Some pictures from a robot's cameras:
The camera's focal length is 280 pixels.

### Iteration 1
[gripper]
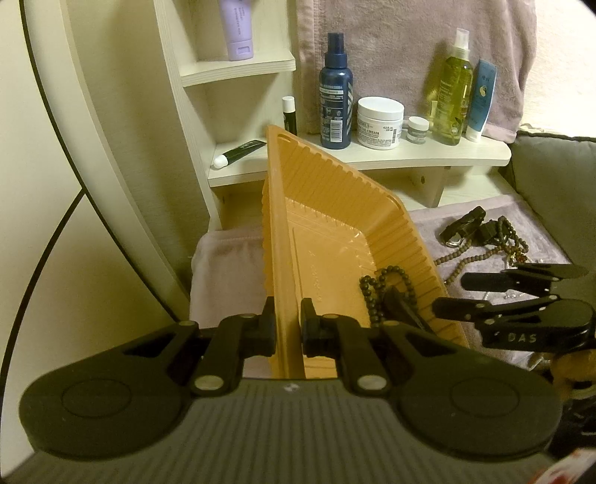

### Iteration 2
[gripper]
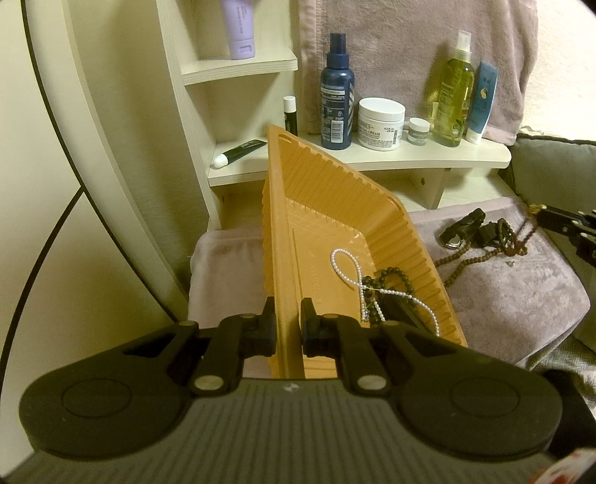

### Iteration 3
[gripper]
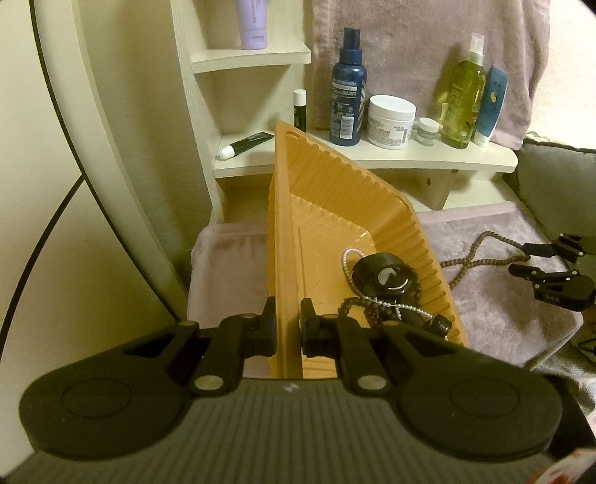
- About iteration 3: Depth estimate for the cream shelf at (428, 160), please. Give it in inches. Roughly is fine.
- 13 inches.
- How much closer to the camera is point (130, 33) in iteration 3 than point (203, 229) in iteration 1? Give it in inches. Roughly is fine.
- 11 inches.
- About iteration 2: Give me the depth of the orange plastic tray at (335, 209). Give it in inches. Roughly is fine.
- 14 inches.
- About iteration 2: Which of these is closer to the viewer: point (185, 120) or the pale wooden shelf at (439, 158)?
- Point (185, 120).
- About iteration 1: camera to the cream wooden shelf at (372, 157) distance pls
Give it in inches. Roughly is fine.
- 13 inches.
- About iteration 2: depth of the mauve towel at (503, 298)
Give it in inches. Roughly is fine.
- 11 inches.
